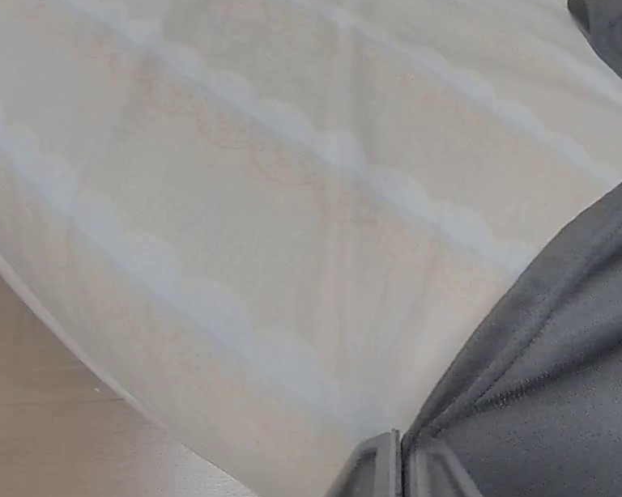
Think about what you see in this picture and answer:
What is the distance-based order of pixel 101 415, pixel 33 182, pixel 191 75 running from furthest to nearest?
pixel 101 415, pixel 191 75, pixel 33 182

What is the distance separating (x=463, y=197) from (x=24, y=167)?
176 mm

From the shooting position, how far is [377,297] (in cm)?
13.8

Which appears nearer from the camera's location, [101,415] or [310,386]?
[310,386]

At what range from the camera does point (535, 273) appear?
0.132 m

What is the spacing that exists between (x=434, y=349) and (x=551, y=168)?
0.340ft

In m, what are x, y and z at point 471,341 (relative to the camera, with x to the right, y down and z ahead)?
(0.048, 0.029, 0.121)

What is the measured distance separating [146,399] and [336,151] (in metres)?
0.120

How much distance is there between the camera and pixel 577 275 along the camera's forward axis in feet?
0.427

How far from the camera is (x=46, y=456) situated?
468 millimetres

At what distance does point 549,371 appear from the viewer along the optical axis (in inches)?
4.64

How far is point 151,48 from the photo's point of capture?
0.179 meters

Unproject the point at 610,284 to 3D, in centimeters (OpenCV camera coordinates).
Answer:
(11.0, 1.5, 13.1)

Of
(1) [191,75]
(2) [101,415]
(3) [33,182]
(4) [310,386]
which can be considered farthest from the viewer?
(2) [101,415]

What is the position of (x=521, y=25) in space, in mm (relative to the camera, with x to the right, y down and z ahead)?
(126, -140, 218)

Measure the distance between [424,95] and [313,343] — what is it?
0.122 metres

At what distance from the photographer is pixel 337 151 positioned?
0.532ft

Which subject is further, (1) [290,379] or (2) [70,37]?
(2) [70,37]

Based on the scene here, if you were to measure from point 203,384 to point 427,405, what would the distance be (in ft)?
0.230

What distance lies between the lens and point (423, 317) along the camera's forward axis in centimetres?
13.5

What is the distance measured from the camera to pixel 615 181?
6.57 inches

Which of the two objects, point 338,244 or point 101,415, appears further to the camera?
point 101,415

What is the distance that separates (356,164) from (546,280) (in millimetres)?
83
